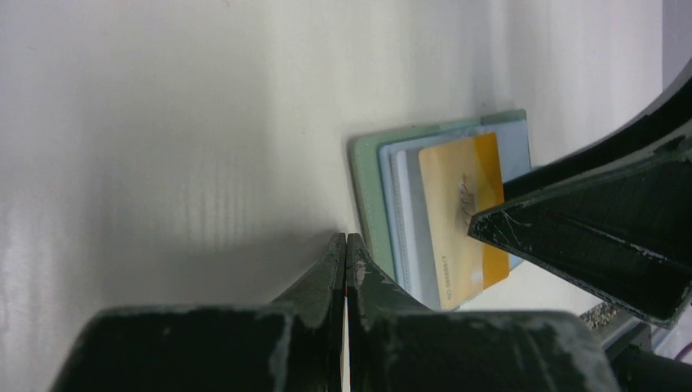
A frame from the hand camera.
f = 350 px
Prompt: How far apart, point to point, are pixel [48, 239] and pixel [268, 147] (inches)?
Response: Measured point to point, pixel [48, 239] and pixel [268, 147] are 2.8 in apart.

Prompt: I want the one farther from the camera, pixel [268, 147] or pixel [323, 279].
Response: Between pixel [323, 279] and pixel [268, 147], the one that lies farther from the camera is pixel [268, 147].

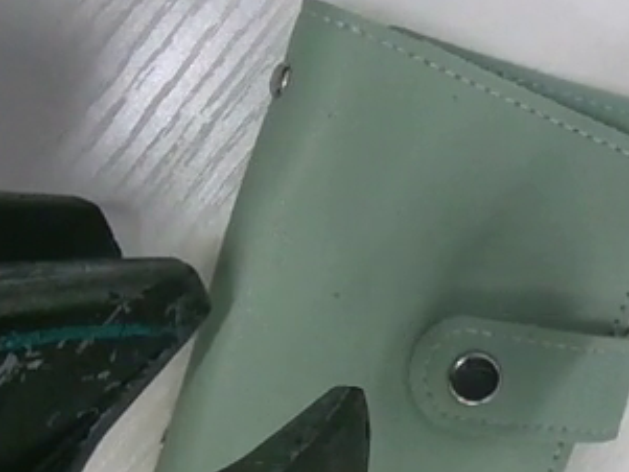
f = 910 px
Prompt: How far apart, point to point, are pixel [243, 372] and pixel [316, 278] (inches)?
Response: Measured point to point, pixel [243, 372] and pixel [316, 278] are 0.9 in apart.

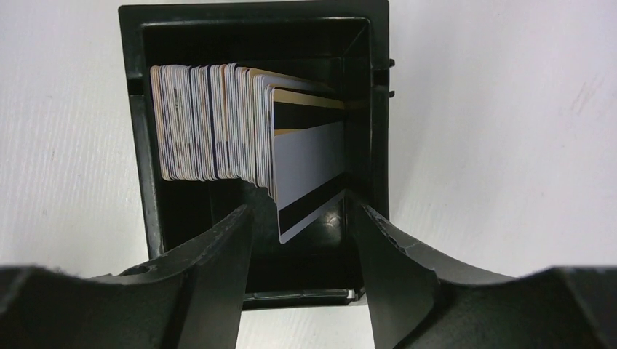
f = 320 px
Prompt: How far apart, point to point, are pixel [351, 250] and pixel [85, 226] (inches)?
Response: Measured point to point, pixel [351, 250] and pixel [85, 226] are 7.7 in apart.

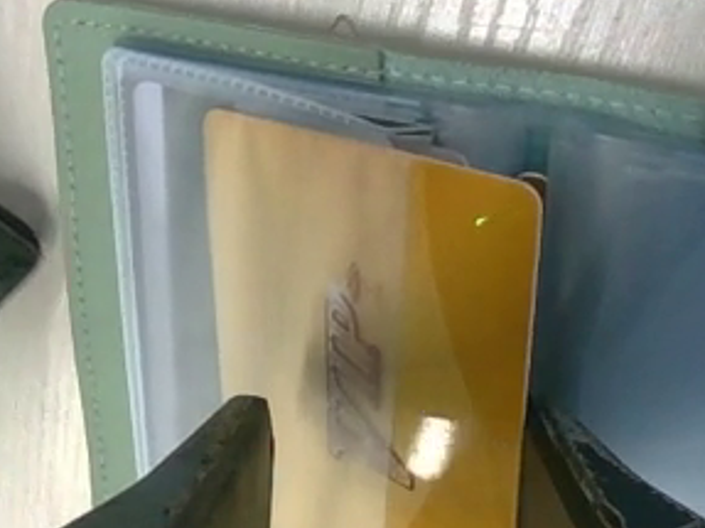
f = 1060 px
Prompt: How far apart, point to point, are pixel [482, 475] and pixel [131, 322] (inches)?
Response: Measured point to point, pixel [482, 475] and pixel [131, 322] are 2.7 in apart.

